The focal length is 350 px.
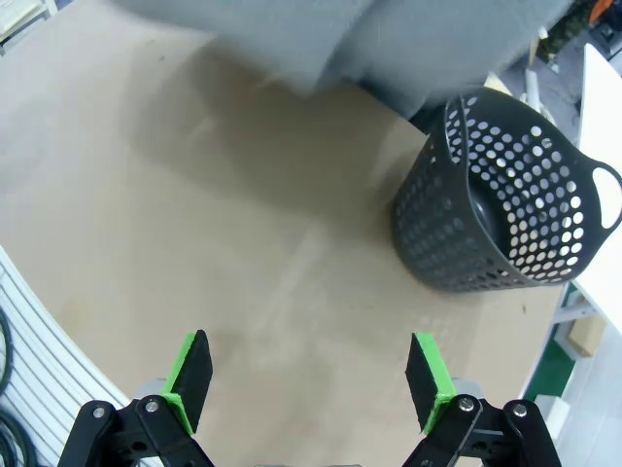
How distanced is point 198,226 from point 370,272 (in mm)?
238

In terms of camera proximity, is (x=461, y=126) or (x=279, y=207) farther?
(x=279, y=207)

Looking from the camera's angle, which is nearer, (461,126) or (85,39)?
(461,126)

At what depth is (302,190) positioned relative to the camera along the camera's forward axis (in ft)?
1.601

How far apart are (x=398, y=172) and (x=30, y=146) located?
0.602 metres

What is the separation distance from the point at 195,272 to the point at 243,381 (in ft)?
0.485

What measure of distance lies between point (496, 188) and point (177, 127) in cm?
49.7

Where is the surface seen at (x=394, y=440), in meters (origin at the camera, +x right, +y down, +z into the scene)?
(0.111, 0.264, 0.413)

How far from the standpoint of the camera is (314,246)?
1.534ft

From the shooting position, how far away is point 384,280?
472 mm

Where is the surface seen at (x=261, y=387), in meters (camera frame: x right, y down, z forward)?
(-0.060, 0.177, 0.404)

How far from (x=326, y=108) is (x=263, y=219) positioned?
8.53 inches

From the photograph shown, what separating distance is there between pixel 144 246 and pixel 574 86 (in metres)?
3.476

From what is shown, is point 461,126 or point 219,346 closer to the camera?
point 461,126

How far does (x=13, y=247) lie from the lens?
1.246 feet

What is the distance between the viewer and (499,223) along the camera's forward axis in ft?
1.681

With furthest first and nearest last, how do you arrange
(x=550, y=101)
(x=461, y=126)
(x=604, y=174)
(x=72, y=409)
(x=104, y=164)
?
(x=550, y=101)
(x=604, y=174)
(x=104, y=164)
(x=72, y=409)
(x=461, y=126)

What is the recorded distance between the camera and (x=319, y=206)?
0.486m

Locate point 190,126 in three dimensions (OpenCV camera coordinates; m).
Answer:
(-0.179, -0.172, 0.485)

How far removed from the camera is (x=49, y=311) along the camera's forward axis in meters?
0.371

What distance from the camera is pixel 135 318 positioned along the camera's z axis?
396 millimetres

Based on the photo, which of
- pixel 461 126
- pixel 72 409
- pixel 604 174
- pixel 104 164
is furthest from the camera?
pixel 604 174

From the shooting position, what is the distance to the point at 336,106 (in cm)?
54.3
